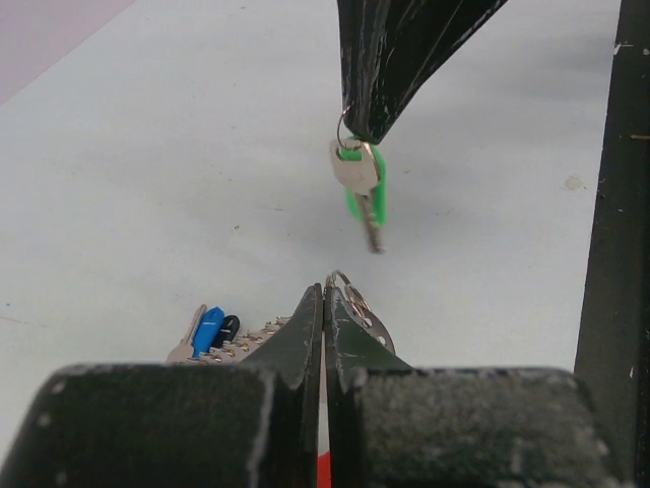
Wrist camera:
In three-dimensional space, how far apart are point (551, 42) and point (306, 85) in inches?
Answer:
9.8
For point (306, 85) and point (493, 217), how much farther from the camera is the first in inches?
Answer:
5.3
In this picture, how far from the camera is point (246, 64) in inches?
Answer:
18.5
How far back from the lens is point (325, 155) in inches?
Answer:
13.8
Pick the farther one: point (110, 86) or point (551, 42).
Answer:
point (110, 86)
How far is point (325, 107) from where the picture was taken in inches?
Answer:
15.4
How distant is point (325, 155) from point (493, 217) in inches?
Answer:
5.9
